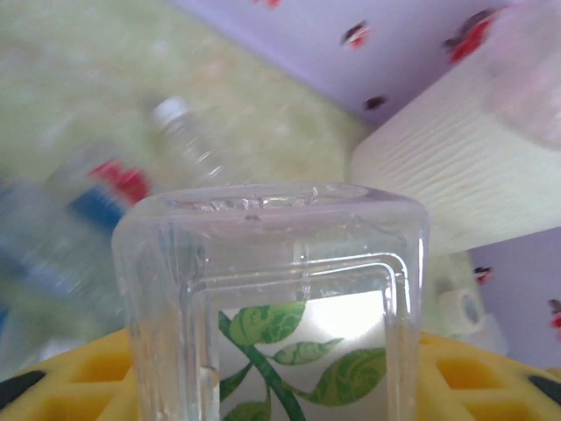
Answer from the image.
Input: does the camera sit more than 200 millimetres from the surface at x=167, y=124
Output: yes
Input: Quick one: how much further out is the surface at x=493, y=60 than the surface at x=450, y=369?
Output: about 286 millimetres
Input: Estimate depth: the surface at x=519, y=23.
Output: about 353 millimetres
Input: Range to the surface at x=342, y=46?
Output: about 545 millimetres
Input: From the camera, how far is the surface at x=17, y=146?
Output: about 274 millimetres
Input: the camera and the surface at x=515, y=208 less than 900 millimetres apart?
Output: yes
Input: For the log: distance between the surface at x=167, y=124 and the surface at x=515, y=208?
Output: about 384 millimetres
